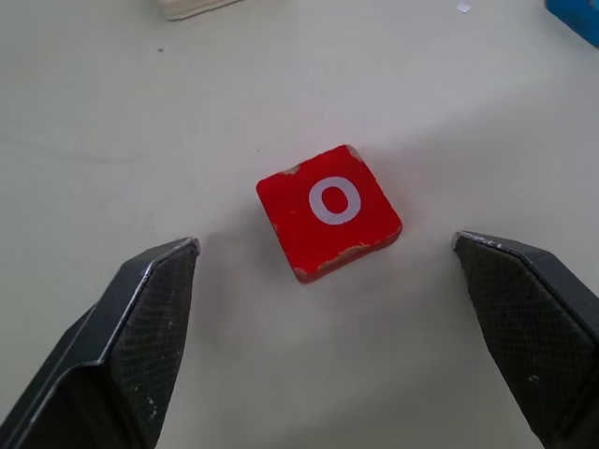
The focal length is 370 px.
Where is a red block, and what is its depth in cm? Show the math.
Location: (328, 211)
Endpoints: (278, 234), (379, 187)
Size in the image = √((379 − 278)² + (234 − 187)²) = 111 px
True size ≈ 3.1 cm
Distance from the camera = focal length × true size ÷ size in the image = 370 × 3.1 ÷ 111 = 10.3 cm
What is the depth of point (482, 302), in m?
0.087
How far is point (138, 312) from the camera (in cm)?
6.5
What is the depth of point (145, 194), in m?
0.118
